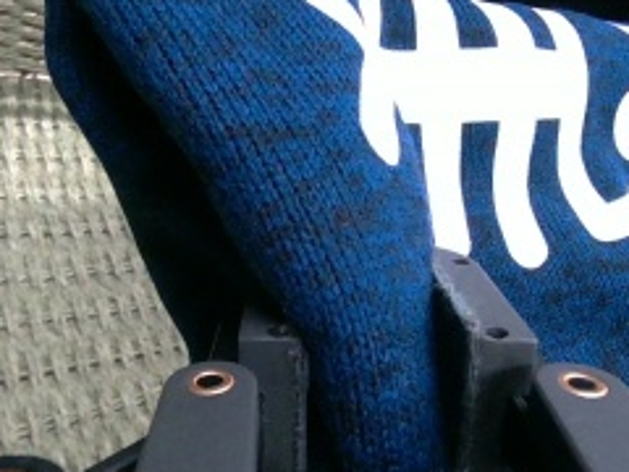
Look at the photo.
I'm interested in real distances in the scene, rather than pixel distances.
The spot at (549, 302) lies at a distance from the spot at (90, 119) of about 101 millimetres.
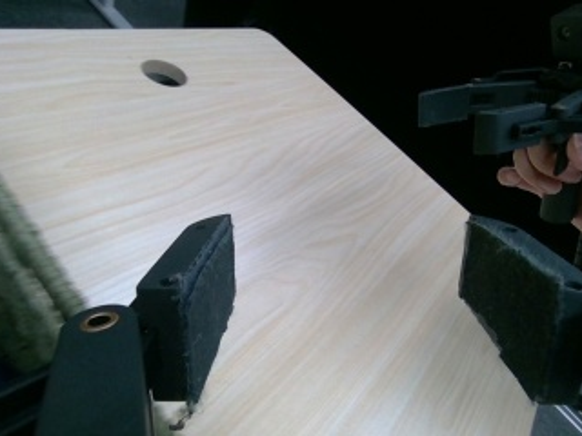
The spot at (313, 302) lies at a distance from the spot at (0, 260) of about 216 millimetres.
